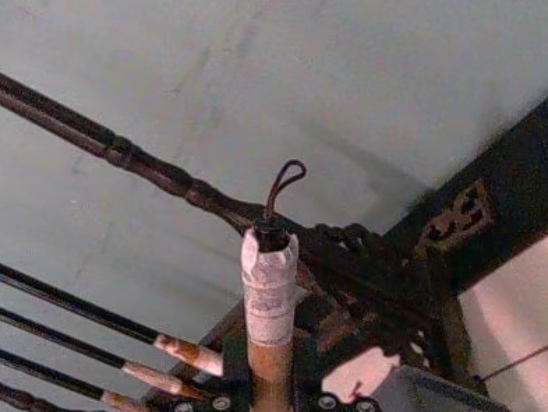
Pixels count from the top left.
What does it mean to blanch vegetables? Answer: Boil them briefly, then cool them quickly
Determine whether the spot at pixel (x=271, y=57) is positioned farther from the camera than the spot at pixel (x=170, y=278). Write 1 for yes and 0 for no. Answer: 0
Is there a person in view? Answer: No, nobody is visible.
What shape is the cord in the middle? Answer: A narrow loop
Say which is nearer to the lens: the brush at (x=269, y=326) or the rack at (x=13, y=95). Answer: brush
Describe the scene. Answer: A dark wooden frame with turned bars and carved decoration stands in front of a plain grey-green surface. In the middle is a brown rod with a pale wrapped end and a small cord loop on top. Several thin dark rods with brown and whitish ends are at the lower left.
